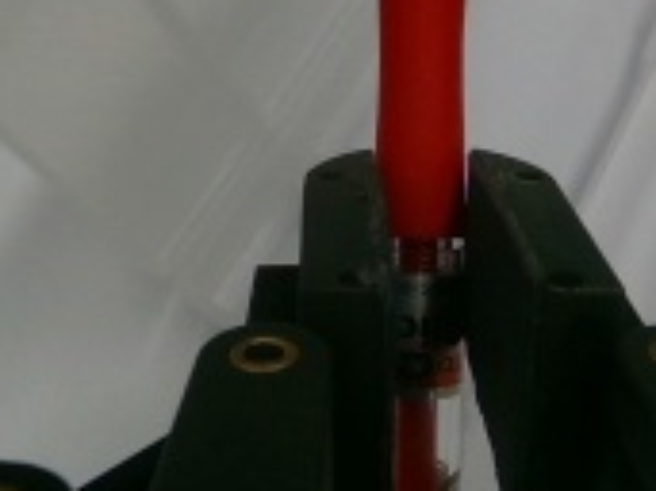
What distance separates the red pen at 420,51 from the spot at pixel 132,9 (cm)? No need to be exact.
Looks like 9 cm.
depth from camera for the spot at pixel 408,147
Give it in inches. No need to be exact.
It's 4 in away.
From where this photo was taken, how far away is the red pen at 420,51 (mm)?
About 93 mm.
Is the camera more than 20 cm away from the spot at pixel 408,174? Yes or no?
no
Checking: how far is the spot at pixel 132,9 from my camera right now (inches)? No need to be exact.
The depth is 6 in.
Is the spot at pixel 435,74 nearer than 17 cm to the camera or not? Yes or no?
yes
